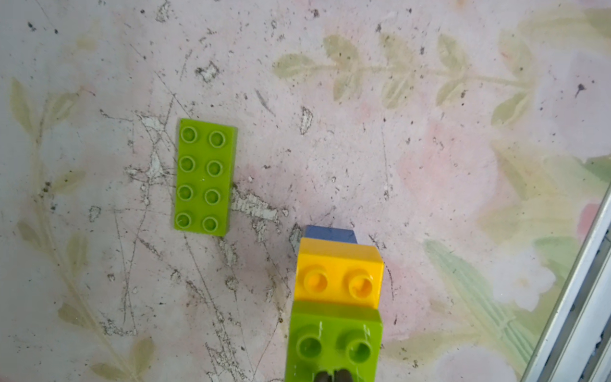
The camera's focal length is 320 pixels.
| the spot at (x=494, y=104) depth | 195 mm |
| camera depth of the spot at (x=514, y=370) | 220 mm |
| nearer the camera, the spot at (x=387, y=252) or the lime green oblong brick @ (x=329, y=334) | the lime green oblong brick @ (x=329, y=334) |
| the spot at (x=447, y=29) distance to camera | 190 mm |
| the spot at (x=496, y=103) range from camera | 195 mm |
